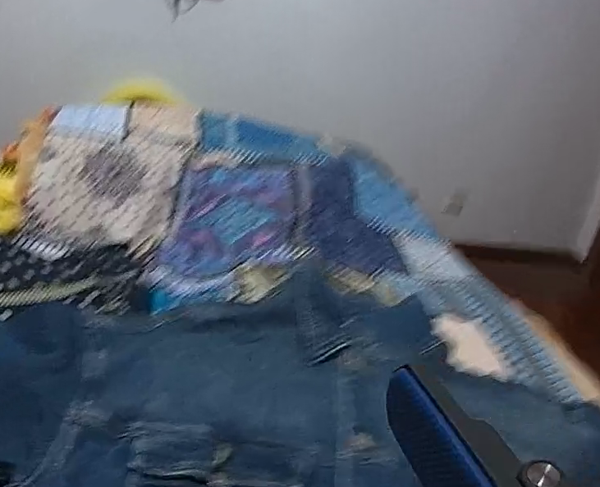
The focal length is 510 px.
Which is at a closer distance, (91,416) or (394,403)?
(394,403)

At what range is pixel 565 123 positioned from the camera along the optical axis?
199.4 cm

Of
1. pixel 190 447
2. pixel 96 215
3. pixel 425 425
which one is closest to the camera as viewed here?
pixel 425 425

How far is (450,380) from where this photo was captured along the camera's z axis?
51.4cm

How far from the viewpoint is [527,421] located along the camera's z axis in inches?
18.16

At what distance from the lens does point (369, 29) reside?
1627 mm

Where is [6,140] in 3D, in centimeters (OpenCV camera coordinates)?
(-100.4, -36.1, 150.6)

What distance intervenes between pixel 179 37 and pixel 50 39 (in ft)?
1.405

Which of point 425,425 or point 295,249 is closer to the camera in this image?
point 425,425

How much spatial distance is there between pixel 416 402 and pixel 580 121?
2367 mm

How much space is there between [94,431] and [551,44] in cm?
213.0

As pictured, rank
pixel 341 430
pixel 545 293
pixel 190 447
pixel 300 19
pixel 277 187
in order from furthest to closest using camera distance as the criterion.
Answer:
pixel 545 293 > pixel 300 19 > pixel 277 187 > pixel 341 430 > pixel 190 447

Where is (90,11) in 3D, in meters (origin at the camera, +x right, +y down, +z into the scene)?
(-0.636, -0.751, 1.385)

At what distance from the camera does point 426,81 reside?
5.788ft

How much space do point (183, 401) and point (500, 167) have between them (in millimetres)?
1930

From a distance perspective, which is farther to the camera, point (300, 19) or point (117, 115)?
point (300, 19)

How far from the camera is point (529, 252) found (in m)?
2.285

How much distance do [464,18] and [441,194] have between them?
0.703m

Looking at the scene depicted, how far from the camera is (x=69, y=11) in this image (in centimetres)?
136.7

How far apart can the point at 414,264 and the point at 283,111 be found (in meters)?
1.034

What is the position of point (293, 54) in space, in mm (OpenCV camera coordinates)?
(-3, -629, 1613)

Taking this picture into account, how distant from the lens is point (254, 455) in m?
0.360

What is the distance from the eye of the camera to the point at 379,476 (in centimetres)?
36.4
